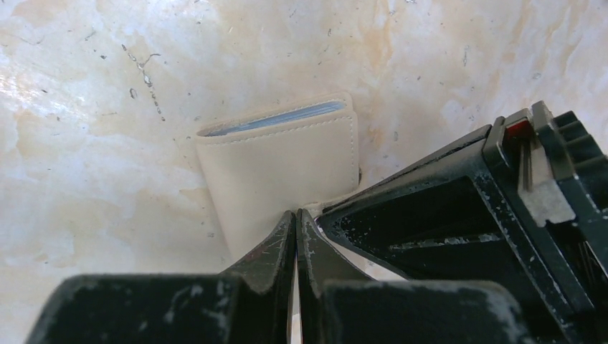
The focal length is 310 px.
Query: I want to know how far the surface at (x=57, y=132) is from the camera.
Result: Looks like 12.3cm.
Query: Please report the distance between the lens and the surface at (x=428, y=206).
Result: That's 10.8cm.
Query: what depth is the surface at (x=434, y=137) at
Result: Estimated at 19.5cm.
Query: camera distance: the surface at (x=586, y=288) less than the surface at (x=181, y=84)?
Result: yes
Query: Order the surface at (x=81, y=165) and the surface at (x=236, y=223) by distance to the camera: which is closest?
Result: The surface at (x=81, y=165), by the look of it.
